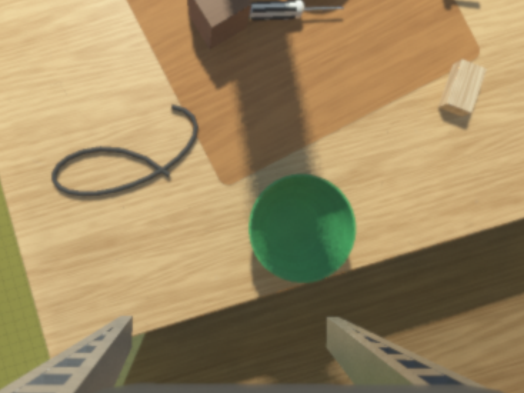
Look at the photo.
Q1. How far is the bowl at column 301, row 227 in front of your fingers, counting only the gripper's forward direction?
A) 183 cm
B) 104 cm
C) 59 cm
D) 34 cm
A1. D

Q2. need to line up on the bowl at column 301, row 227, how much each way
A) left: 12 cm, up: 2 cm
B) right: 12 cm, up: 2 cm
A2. B

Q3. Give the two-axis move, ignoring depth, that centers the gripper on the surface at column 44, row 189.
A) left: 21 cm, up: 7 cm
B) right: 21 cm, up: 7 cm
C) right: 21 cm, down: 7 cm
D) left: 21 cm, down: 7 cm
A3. A

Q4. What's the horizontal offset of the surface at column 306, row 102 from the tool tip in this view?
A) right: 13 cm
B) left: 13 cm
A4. A

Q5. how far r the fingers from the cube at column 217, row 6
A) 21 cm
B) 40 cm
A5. B

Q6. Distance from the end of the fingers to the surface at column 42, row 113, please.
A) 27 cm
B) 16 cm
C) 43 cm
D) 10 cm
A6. C

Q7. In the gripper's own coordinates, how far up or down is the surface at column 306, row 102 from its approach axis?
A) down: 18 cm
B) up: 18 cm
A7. B

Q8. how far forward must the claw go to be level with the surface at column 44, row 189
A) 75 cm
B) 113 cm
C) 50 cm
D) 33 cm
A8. D

